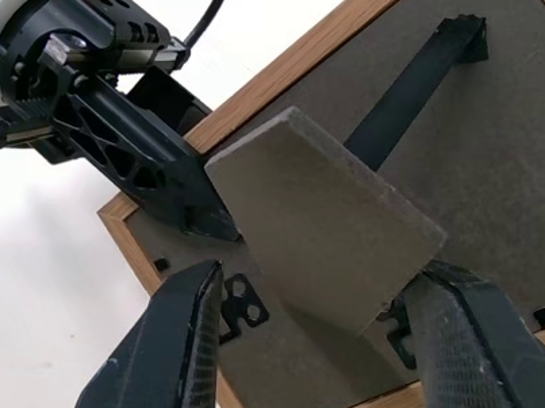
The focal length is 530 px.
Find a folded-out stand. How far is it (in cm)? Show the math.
Pixel: (326, 227)
Edge pixels: (225, 148), (397, 294)
Apparent size = √((397 − 225)² + (294 − 148)²) = 226 px
Physical size ≈ 4.4 cm
Depth = focal length × physical size / apparent size = 530 × 4.4 / 226 = 10.3 cm
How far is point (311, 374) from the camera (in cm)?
17.6
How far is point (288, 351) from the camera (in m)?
0.177
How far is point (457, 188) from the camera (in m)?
0.137
